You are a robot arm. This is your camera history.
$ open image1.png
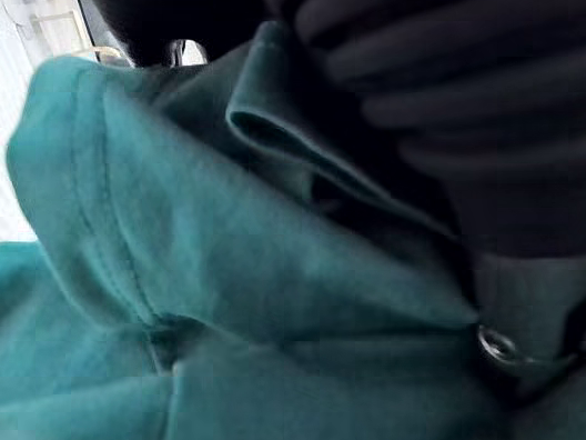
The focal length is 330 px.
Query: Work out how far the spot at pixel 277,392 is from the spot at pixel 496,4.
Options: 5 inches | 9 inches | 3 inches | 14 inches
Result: 3 inches
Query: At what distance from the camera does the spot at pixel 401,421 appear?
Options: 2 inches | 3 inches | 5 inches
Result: 3 inches
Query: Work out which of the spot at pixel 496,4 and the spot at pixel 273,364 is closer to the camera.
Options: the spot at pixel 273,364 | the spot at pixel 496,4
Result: the spot at pixel 496,4
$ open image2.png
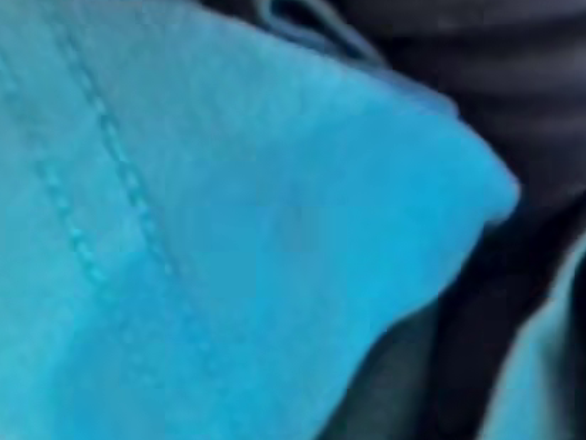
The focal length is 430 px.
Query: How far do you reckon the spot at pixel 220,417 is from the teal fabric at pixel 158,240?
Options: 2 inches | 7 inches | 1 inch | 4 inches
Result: 1 inch
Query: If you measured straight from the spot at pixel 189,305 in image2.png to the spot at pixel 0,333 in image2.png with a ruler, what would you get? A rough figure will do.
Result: 1 inch
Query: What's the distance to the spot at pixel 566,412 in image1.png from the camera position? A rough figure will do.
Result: 3 inches
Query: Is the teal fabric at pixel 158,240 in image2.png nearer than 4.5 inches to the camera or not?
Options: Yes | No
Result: Yes
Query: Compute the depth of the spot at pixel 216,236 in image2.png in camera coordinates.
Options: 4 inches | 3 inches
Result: 3 inches
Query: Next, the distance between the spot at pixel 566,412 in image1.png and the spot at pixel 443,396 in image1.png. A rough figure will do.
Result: 1 inch
